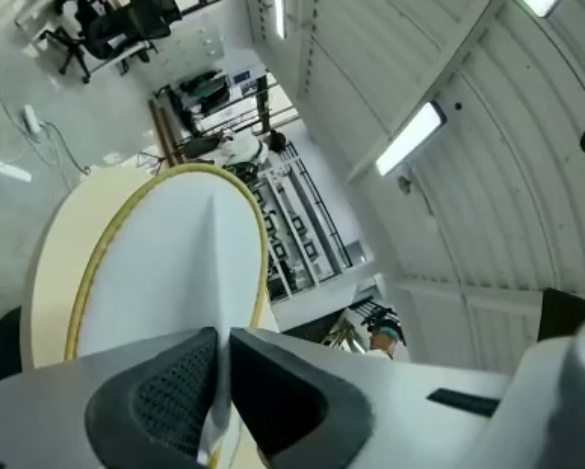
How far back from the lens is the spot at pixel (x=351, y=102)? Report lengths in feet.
roughly 10.3 ft
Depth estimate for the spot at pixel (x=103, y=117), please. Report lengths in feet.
roughly 5.3 ft
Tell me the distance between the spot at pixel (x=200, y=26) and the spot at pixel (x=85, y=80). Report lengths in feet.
roughly 9.8 ft
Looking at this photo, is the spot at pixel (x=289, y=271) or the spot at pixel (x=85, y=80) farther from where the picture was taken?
the spot at pixel (x=289, y=271)
